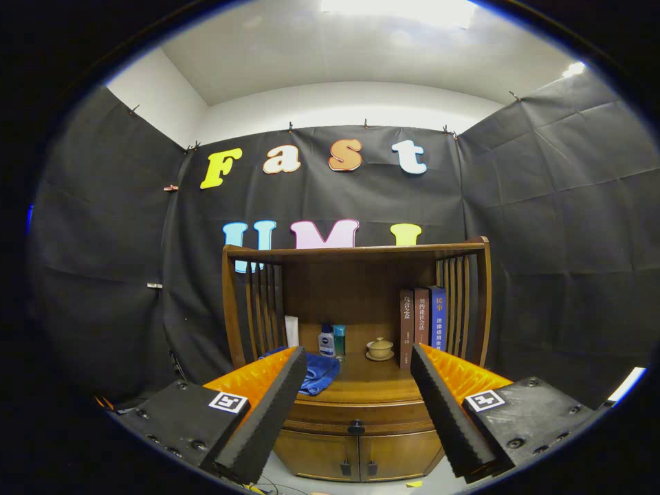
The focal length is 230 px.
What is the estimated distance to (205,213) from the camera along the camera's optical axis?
1207mm

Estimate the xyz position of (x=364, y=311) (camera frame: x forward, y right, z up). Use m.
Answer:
(0.725, 0.114, -0.249)

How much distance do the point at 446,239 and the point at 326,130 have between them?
1.09 meters

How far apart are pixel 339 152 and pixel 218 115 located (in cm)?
134.0

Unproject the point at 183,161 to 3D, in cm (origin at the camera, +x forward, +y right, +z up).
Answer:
(129.3, -112.2, 73.3)

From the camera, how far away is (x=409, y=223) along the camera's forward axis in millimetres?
1107

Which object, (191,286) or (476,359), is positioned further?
(191,286)

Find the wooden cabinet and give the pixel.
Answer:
(358, 440)

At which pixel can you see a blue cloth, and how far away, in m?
(319, 373), 0.453 m

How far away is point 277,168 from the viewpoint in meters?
1.25

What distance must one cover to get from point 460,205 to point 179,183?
1.82 m

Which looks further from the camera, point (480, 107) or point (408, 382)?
point (480, 107)

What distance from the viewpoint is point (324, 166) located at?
4.025 feet

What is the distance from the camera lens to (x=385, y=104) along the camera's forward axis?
1349 mm

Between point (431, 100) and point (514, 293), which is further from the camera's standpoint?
point (431, 100)

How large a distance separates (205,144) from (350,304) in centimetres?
165.8

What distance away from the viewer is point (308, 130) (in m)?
1.31

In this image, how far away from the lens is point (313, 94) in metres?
1.45

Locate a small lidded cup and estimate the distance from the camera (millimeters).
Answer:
(379,347), 602 millimeters

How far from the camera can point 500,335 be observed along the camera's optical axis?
761 millimetres
